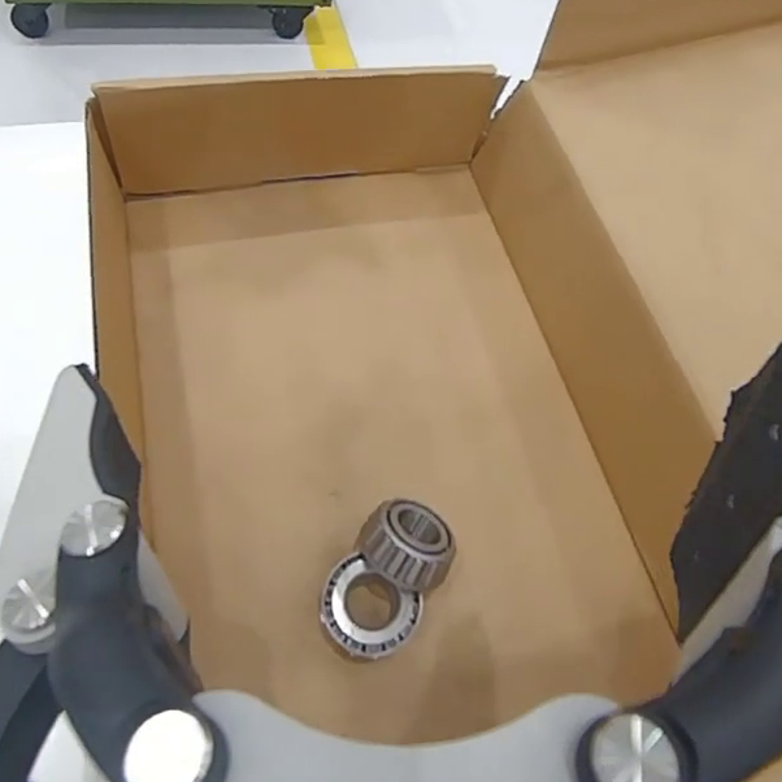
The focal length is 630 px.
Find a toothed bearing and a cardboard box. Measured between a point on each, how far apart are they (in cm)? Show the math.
Toothed bearing: at (407, 543), depth ~ 23.4 cm
Cardboard box: at (355, 290), depth ~ 32.2 cm
Offset across the image ~ 10.6 cm
Depth offset = 32.2 - 23.4 = 8.8 cm
Total distance = sqrt(offset across the image**2 + depth offset**2) = sqrt(10.6**2 + 8.8**2) = 13.8 cm
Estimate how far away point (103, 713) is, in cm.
6.5
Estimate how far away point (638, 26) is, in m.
0.330
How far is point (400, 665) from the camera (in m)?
0.236
